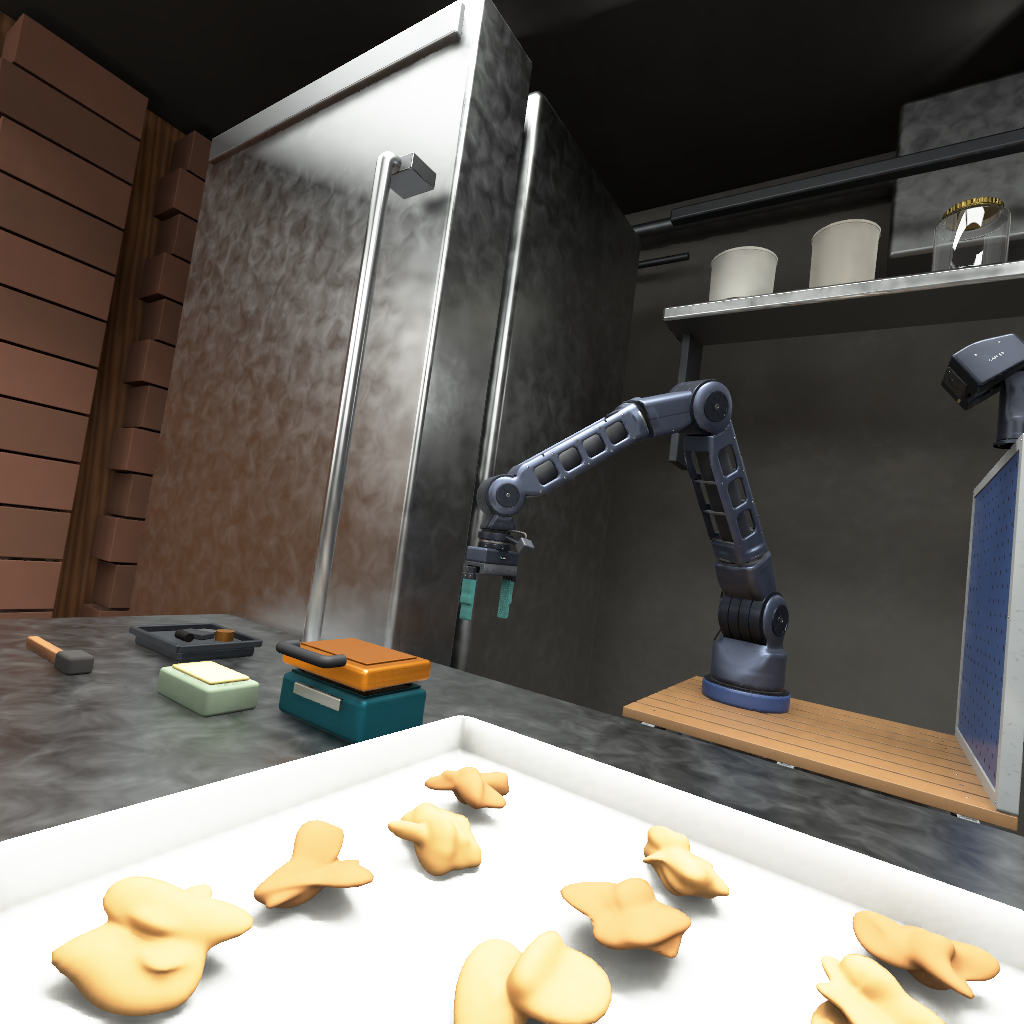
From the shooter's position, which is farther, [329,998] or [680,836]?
[680,836]

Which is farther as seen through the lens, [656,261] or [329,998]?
[656,261]

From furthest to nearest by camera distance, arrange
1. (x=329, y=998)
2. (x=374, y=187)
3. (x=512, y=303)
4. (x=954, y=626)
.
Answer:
(x=954, y=626)
(x=512, y=303)
(x=374, y=187)
(x=329, y=998)

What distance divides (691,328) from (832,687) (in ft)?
4.971

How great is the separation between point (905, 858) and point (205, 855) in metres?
0.713

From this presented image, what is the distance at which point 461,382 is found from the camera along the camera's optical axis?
1370 millimetres

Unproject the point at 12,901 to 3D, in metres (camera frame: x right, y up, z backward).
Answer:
(-0.319, -0.249, -0.357)

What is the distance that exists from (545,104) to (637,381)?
1.428 meters

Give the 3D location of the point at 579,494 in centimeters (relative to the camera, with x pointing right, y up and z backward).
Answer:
(24.2, 6.3, -200.2)

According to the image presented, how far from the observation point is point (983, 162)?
1.892 metres

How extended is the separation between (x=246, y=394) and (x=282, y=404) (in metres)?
0.193

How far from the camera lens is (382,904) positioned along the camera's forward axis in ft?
1.362

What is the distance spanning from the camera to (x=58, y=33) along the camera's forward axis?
2312mm

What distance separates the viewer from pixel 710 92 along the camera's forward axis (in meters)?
2.181

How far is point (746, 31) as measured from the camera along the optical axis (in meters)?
1.920

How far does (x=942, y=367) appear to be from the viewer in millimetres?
2161

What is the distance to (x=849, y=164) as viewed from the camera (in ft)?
7.993

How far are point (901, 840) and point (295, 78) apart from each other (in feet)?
10.320

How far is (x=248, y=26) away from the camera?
2.160m

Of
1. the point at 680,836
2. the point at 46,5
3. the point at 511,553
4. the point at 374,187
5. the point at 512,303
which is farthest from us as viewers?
the point at 46,5

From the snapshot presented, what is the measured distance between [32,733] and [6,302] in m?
2.333

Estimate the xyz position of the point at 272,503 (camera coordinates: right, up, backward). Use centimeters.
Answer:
(-65.4, 2.3, -152.7)
